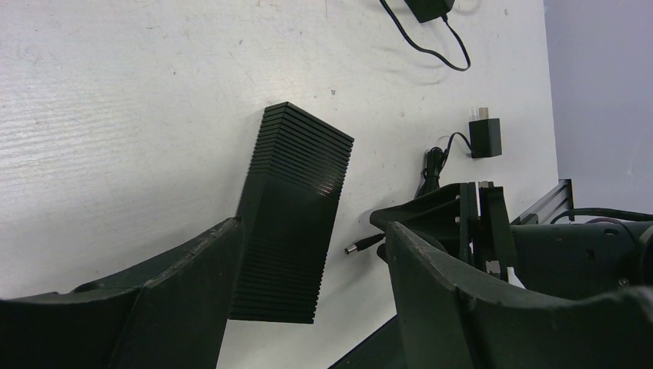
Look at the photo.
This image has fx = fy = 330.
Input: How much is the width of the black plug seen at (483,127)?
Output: 42 mm or so.
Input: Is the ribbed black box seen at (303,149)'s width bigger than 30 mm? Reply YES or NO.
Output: YES
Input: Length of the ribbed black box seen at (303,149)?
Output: Roughly 137 mm at its longest.
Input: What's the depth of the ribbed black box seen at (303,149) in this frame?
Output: I'd estimate 224 mm.
